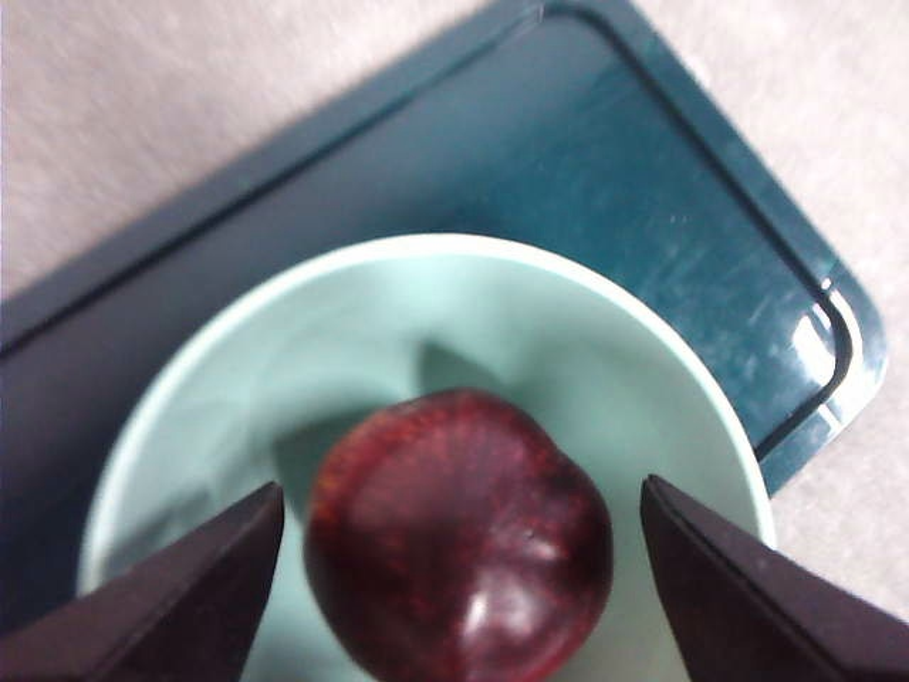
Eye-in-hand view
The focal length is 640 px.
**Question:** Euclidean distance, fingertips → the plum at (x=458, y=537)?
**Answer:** 0.8 in

